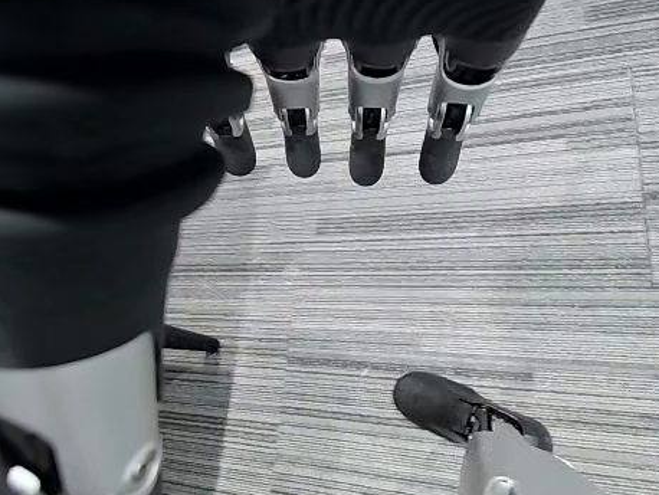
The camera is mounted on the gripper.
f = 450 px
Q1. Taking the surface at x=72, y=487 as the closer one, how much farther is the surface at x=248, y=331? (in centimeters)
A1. ~58.3 cm

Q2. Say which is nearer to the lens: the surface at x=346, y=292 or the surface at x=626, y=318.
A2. The surface at x=626, y=318

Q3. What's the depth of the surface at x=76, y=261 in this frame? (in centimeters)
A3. ~6.2 cm

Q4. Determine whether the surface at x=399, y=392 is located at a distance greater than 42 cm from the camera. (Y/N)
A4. Y

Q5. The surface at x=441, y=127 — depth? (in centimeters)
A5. ~15.6 cm

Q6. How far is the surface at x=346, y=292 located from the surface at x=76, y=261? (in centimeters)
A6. ~56.9 cm

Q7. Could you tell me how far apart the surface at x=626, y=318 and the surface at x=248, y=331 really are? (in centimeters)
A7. ~48.1 cm

